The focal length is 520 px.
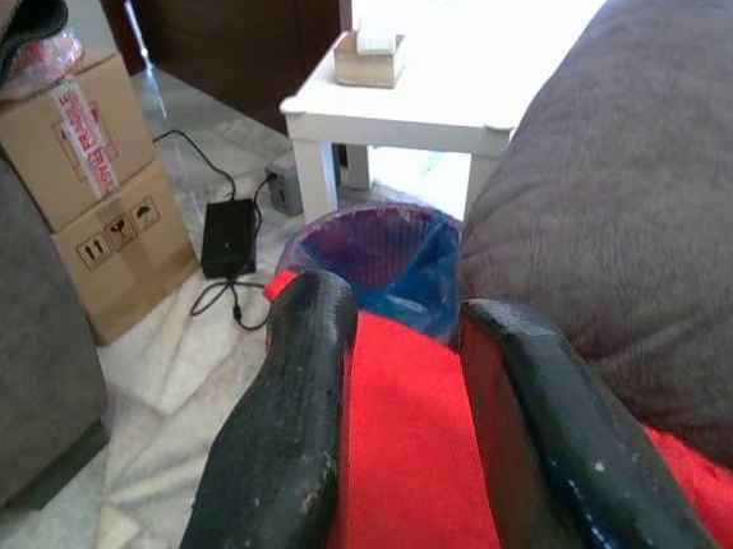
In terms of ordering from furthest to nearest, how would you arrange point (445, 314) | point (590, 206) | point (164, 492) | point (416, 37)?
point (416, 37)
point (164, 492)
point (445, 314)
point (590, 206)

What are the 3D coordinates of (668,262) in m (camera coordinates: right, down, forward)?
(0.125, -0.005, 0.212)

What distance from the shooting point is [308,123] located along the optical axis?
0.761m

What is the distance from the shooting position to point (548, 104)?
32.8cm

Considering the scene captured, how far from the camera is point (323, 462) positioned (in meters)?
0.057

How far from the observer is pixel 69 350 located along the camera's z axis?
0.605 meters

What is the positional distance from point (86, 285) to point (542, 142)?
73.2 cm

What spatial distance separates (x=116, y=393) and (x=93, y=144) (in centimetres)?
37.9

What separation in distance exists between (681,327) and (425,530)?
0.444 ft

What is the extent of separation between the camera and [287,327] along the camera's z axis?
8.1 centimetres

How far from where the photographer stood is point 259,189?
1161 millimetres

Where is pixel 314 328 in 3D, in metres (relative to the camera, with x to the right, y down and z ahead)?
(-0.008, 0.008, 0.079)

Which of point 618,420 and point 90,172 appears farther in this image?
point 90,172

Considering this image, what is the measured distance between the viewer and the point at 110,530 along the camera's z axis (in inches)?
26.23

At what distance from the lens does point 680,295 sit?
0.207 m

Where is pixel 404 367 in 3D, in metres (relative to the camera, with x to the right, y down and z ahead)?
(0.017, 0.042, 0.235)

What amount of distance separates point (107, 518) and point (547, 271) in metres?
0.696

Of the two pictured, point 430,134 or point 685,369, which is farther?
point 430,134

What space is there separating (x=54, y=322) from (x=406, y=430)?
505 millimetres

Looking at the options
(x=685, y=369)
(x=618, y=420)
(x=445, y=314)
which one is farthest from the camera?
(x=445, y=314)

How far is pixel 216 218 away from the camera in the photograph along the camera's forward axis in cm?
103.5

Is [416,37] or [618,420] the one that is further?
[416,37]

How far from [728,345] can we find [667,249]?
44mm
